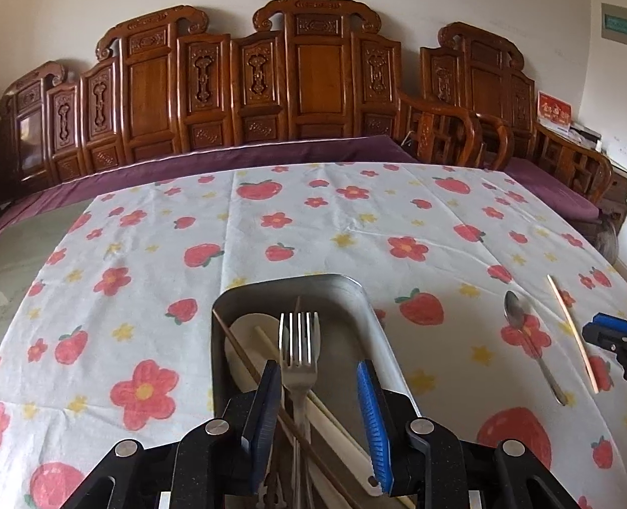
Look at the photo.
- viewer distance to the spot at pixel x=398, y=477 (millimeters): 58
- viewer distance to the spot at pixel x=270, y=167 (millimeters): 614
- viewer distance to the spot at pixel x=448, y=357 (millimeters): 250
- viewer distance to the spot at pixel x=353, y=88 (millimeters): 1129
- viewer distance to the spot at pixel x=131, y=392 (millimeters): 215
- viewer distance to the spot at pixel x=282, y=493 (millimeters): 157
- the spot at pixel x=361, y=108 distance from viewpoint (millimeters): 1168
